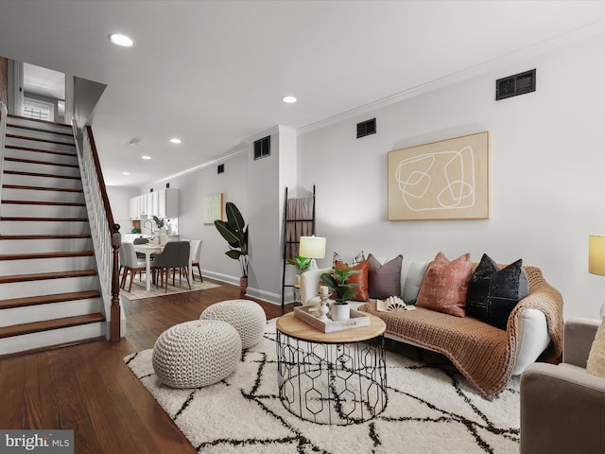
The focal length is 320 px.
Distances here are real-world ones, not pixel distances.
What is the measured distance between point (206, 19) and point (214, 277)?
5.56 m

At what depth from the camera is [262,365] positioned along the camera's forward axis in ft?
8.29

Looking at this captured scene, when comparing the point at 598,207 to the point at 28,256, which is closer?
the point at 598,207

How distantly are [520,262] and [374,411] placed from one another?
1.50 m

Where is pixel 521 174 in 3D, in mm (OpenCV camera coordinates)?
(1831, -439, 2717)

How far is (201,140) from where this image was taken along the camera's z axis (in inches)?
212

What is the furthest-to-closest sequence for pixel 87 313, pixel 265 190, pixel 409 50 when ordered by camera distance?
pixel 265 190 → pixel 87 313 → pixel 409 50

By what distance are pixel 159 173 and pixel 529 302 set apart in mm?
8402

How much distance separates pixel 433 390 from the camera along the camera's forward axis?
7.00 ft

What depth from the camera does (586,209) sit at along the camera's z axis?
2.40 meters

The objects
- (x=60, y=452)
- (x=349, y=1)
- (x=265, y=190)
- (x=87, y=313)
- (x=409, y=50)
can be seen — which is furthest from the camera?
(x=265, y=190)

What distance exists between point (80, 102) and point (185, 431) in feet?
14.8

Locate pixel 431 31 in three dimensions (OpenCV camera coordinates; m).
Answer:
(0.96, -1.45, 2.42)

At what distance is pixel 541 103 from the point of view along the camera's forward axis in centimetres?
262

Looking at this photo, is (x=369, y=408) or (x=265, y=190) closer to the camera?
(x=369, y=408)

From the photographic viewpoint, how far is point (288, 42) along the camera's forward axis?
8.36 feet

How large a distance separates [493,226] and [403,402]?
1763mm

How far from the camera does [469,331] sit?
7.25ft

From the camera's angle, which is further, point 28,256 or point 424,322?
point 28,256

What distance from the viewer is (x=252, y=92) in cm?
348

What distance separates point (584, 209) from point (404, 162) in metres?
1.56

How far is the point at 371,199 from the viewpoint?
3838 millimetres

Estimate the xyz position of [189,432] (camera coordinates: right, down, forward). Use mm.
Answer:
(-593, 1079, 1703)
